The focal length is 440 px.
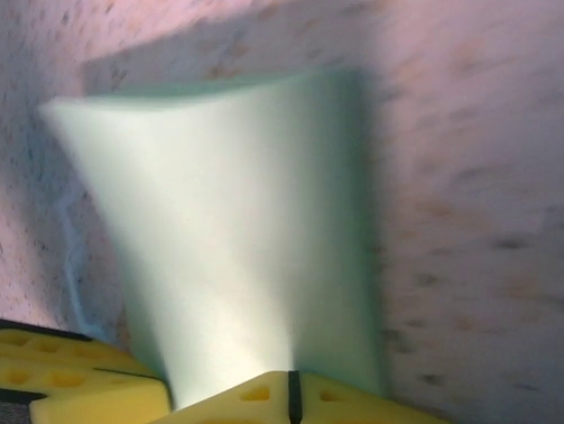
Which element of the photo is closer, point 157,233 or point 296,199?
point 296,199

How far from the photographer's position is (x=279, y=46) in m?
0.076

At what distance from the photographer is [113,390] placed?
0.118 m

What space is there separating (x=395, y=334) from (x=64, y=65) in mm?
120

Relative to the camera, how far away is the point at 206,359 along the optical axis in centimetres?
11.4

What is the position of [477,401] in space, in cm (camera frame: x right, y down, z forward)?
(3.0, 2.9, 6.5)

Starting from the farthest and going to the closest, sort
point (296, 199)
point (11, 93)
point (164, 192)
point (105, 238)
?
1. point (11, 93)
2. point (105, 238)
3. point (164, 192)
4. point (296, 199)

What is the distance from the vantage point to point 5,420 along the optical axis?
0.101 meters

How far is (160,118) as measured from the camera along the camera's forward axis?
9.7 centimetres

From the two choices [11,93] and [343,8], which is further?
[11,93]

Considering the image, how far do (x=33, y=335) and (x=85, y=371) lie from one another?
3.1 cm

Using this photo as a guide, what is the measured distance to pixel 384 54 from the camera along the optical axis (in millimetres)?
64

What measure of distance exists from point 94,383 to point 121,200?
0.169 feet

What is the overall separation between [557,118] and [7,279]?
259 millimetres

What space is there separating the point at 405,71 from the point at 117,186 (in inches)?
3.49

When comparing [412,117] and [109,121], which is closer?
[412,117]

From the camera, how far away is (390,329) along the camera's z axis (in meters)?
0.074

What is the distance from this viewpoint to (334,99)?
7.0 cm

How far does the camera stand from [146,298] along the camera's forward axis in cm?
13.0

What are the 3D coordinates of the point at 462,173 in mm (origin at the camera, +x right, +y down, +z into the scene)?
(25, -5, 60)

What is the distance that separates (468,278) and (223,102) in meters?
0.052

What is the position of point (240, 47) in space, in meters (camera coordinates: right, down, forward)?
(-0.008, -0.030, 0.083)

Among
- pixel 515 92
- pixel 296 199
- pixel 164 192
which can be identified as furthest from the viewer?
pixel 164 192
